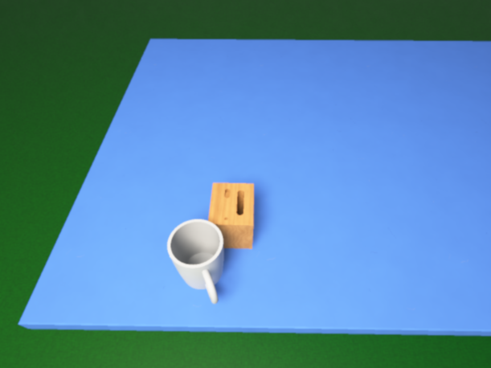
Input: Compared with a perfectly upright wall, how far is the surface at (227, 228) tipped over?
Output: 1°
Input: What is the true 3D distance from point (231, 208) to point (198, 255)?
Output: 10 cm
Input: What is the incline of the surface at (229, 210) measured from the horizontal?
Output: 0°
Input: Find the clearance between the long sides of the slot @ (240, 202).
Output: 1 cm
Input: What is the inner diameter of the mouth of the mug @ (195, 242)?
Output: 7 cm
